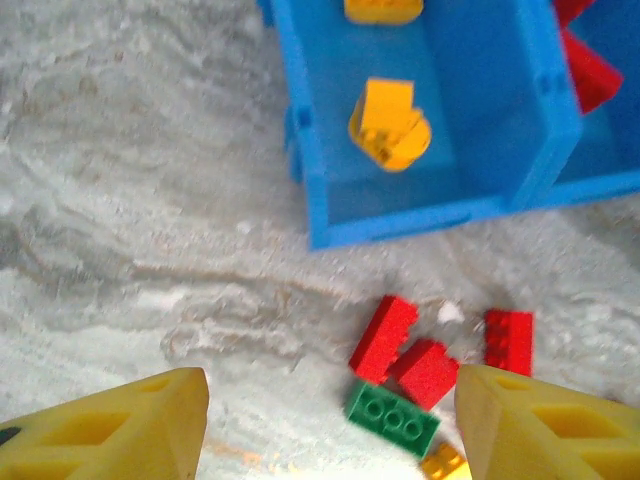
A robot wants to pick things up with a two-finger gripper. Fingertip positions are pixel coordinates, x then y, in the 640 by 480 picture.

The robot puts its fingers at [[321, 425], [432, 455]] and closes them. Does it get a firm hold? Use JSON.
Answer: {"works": false, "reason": "slips"}

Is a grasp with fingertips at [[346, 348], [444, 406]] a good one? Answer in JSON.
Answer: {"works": true}

